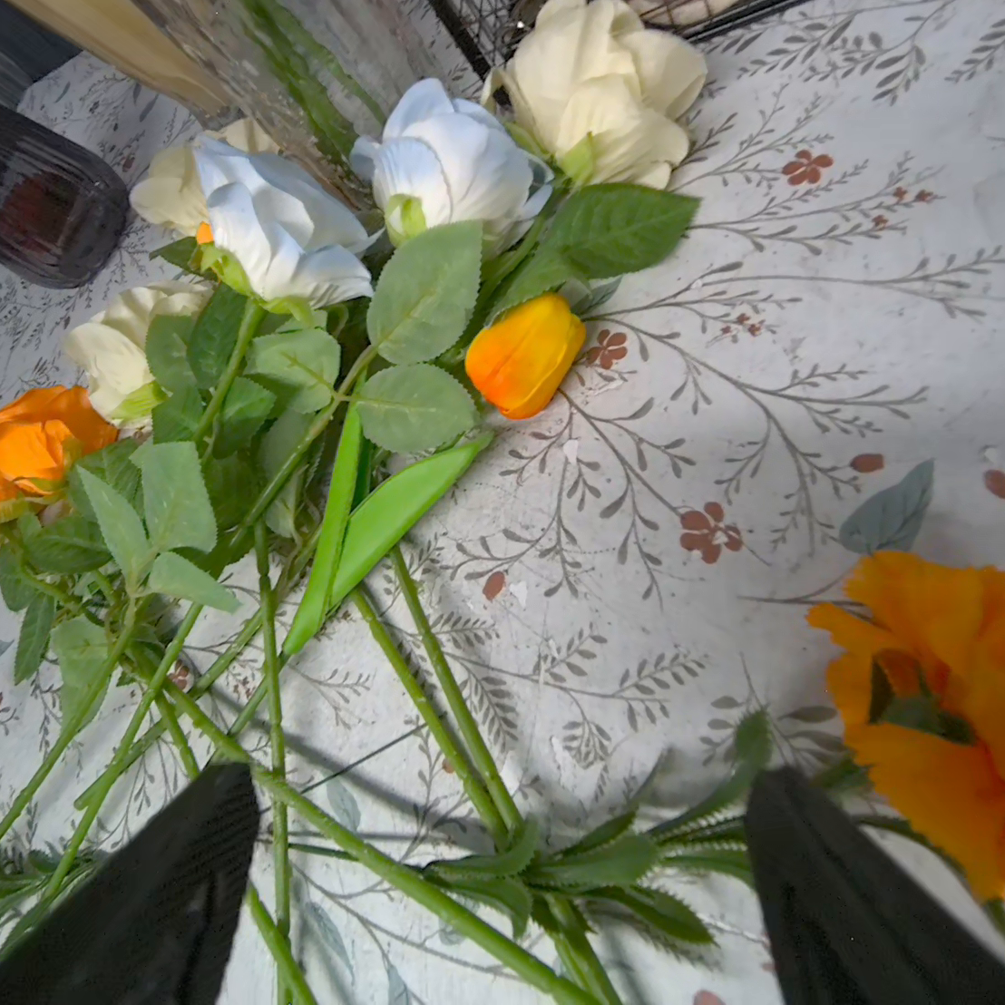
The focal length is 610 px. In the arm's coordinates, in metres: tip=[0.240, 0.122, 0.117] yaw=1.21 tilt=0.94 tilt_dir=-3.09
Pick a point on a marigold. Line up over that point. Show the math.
Marigold: at (981, 745)
Where the gripper would land: (682, 755)
Gap right in the image ≈ 0.071 m
Gap up in the image ≈ 0.007 m
Image right, in the arm's axes = (cos(yaw), sin(yaw)) = (cos(1.21), sin(1.21)) = (0.353, 0.936)
Image up, in the arm's axes = (-sin(yaw), cos(yaw)) = (-0.936, 0.353)
Move = gap right × image right + gap up × image up = 0.071 × (0.353, 0.936) + 0.007 × (-0.936, 0.353) = (0.019, 0.069) m
Target = tip + move = (0.240, 0.122) + (0.019, 0.069) = (0.259, 0.191) m
Length of the move = √(0.019² + 0.069²) = 0.072 m
Lined up before moving (within 0.02 m)? 0.072 ≥ 0.02, so no
